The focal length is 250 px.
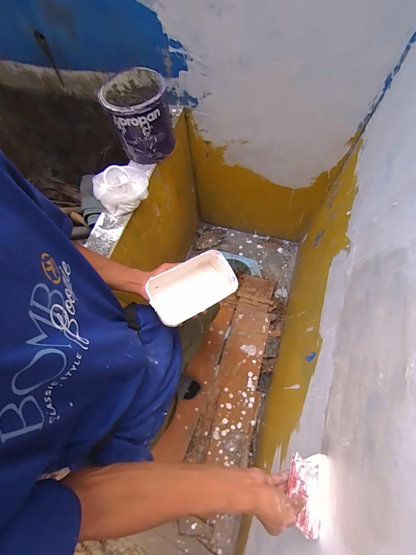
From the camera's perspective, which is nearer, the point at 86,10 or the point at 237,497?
the point at 237,497

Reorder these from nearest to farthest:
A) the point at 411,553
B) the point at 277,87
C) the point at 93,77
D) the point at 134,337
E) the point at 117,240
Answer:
the point at 411,553 < the point at 134,337 < the point at 117,240 < the point at 277,87 < the point at 93,77

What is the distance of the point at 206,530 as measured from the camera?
106.8cm

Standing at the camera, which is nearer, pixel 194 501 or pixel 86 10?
pixel 194 501

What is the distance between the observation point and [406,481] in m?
0.292

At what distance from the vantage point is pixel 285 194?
1.188 m

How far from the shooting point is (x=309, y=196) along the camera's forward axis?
1.148 metres

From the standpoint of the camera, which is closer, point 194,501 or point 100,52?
point 194,501

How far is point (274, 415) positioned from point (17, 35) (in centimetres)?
179.7

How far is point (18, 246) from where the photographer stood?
26.6 centimetres

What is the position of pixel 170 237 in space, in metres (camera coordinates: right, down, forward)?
(-0.157, -0.168, 1.045)

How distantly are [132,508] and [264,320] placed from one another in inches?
40.41

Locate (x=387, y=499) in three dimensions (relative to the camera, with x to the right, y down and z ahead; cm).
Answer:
(22.4, 27.7, 31.2)

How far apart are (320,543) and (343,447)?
0.538 feet

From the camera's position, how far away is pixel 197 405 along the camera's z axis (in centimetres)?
126.3

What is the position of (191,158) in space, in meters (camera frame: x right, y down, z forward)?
(-0.075, -0.542, 1.140)

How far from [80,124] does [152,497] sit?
130.0 centimetres

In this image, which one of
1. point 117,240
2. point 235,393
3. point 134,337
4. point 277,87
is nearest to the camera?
point 134,337

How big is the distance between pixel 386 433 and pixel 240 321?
37.35 inches

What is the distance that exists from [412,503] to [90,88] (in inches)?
53.38

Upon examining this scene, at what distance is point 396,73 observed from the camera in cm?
69.7

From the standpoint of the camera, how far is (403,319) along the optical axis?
0.381m

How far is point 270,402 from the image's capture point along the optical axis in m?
1.191
